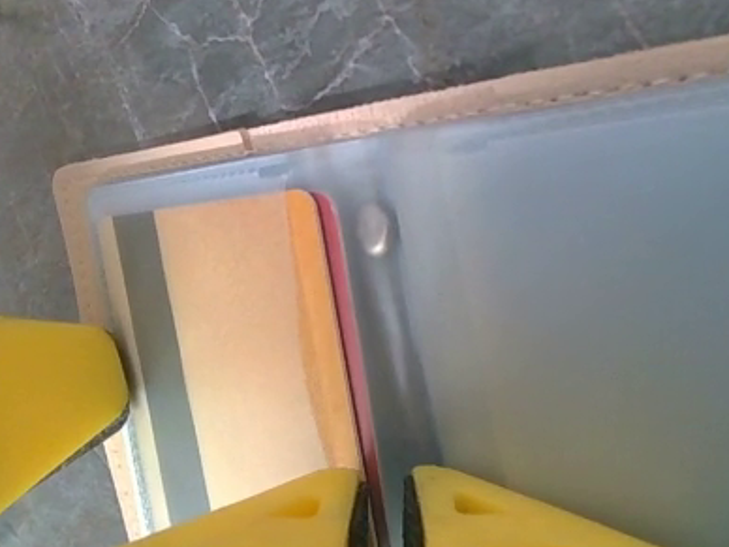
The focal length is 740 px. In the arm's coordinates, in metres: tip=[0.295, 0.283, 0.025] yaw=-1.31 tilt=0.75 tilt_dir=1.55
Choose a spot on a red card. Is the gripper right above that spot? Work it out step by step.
Red card: at (356, 363)
Going straight down, the gripper lands at: (388, 499)
Error right in the image ~ -0.004 m
Error up in the image ~ 0.018 m
Image right, in the arm's axes = (cos(yaw), sin(yaw)) = (cos(-1.31), sin(-1.31)) = (0.258, -0.966)
Image up, in the arm's axes = (-sin(yaw), cos(yaw)) = (0.966, 0.258)
Move = error right * image right + error up * image up = -0.004 * (0.258, -0.966) + 0.018 * (0.966, 0.258) = (0.016, 0.009) m
Goal = tip + move = (0.295, 0.283) + (0.016, 0.009) = (0.311, 0.292) m
Distance to move = sqrt(0.016**2 + 0.009**2) = 0.018 m
Lined up (within 0.02 m)? 0.018 < 0.02, so yes
